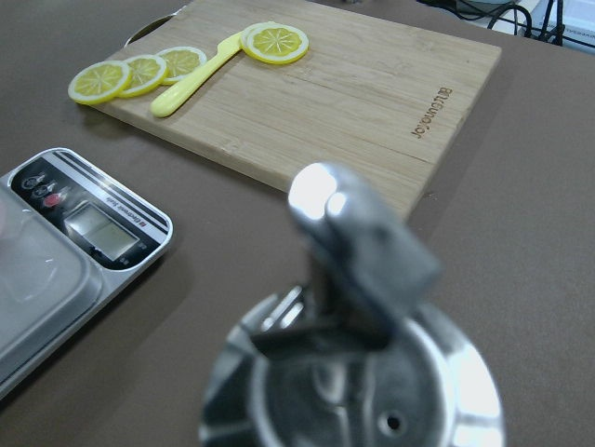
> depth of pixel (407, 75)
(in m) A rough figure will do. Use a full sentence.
The estimated depth of pixel (407, 75) from the camera is 0.38 m.
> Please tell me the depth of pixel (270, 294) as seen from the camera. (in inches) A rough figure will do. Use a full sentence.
The camera sees pixel (270, 294) at a depth of 11 in.
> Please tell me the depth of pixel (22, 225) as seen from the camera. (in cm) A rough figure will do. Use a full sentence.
From the lens, pixel (22, 225) is about 27 cm away.
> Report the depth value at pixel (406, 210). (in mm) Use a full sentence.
Relative to the camera, pixel (406, 210) sits at a depth of 286 mm.
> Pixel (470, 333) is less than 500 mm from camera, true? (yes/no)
yes
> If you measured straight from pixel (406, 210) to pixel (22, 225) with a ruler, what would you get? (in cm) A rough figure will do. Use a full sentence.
In the real scene, pixel (406, 210) and pixel (22, 225) are separated by 24 cm, point to point.
